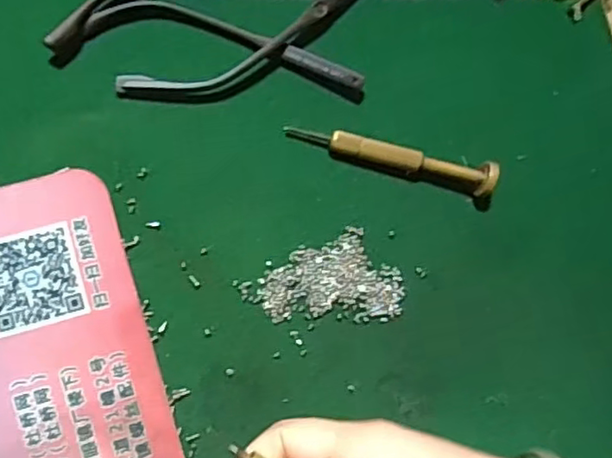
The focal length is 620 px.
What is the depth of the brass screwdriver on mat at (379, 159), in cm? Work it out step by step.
Edge pixels: (286, 136), (498, 181)
Actual size ≈ 9.5 cm
Size in pixels = √((498 − 286)² + (181 − 136)²) = 217 px
Depth = focal length × actual size ÷ size in pixels = 620 × 9.5 ÷ 217 = 27.1 cm
